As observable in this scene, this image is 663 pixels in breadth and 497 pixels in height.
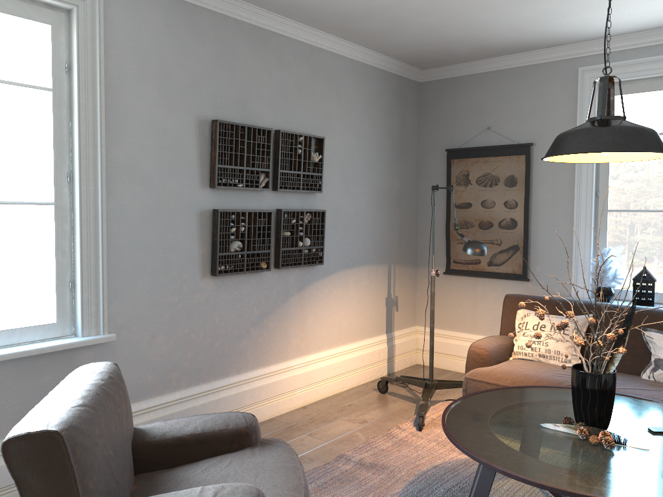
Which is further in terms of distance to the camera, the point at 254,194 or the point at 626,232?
the point at 626,232

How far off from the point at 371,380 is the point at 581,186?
2.30m

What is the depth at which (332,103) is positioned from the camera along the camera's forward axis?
4407 millimetres

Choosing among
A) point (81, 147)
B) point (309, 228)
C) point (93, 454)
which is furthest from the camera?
point (309, 228)

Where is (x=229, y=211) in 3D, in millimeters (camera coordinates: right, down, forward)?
(-637, -205, 3584)

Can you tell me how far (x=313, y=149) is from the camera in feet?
13.9

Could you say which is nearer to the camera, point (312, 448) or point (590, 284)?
point (312, 448)

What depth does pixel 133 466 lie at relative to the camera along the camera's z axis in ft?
7.57

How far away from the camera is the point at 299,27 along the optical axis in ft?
13.2

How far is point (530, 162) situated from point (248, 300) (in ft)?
8.51

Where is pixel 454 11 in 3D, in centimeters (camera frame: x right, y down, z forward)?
(80, -152, 373)

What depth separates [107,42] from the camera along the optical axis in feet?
9.83

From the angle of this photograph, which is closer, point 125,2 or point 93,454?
point 93,454

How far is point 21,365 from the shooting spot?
2.73 meters

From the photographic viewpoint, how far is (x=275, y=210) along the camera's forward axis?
3.99 metres

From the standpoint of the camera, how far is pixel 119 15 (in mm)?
3037

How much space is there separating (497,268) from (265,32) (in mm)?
2695

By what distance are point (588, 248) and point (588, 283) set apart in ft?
0.89

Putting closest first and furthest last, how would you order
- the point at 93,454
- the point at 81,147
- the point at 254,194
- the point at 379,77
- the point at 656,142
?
the point at 93,454 → the point at 656,142 → the point at 81,147 → the point at 254,194 → the point at 379,77

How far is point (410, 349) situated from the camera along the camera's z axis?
5354 millimetres

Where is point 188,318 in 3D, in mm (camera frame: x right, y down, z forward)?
(-861, 446, 3461)

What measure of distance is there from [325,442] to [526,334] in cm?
156

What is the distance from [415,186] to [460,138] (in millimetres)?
600
